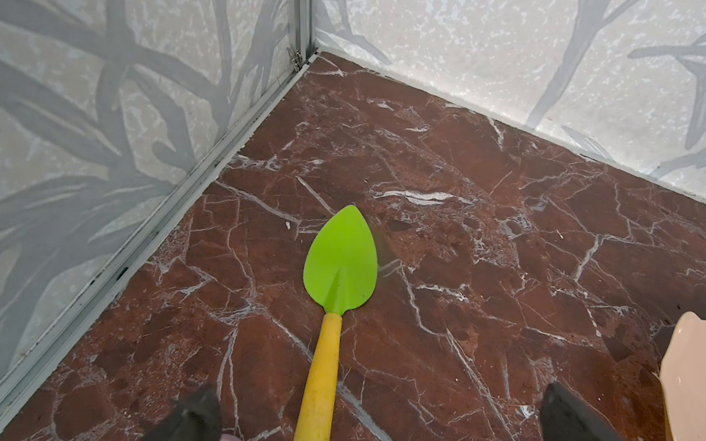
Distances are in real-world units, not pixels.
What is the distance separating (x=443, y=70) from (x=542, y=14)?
0.15 meters

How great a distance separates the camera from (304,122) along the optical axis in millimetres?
451

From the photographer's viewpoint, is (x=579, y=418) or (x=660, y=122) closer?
(x=579, y=418)

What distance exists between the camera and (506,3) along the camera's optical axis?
0.42m

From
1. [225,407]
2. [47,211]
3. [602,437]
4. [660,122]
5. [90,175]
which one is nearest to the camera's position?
[602,437]

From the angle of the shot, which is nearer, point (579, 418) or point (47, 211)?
point (579, 418)

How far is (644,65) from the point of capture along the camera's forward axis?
1.338 ft

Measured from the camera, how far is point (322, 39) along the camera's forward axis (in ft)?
1.85

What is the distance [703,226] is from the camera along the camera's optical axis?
43.4 centimetres

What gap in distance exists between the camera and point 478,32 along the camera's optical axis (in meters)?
0.46

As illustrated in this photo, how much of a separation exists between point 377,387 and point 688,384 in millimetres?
292

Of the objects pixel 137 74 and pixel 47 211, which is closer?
pixel 47 211

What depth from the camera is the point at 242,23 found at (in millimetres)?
438

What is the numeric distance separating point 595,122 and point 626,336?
0.30 meters

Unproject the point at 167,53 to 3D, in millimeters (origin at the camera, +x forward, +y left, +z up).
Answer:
(352, 183, 156)

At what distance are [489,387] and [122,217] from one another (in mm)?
398

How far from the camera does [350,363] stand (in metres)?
0.31

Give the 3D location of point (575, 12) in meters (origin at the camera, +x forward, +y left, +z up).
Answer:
(0.400, -0.278, 0.243)

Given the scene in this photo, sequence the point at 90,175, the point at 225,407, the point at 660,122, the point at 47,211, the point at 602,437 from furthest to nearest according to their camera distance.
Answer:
the point at 660,122
the point at 90,175
the point at 47,211
the point at 225,407
the point at 602,437

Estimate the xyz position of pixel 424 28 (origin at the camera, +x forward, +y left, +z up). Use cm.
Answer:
(48.7, -10.6, 26.3)

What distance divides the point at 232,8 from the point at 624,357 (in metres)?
0.56

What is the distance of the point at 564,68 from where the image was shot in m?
0.45

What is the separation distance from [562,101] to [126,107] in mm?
545
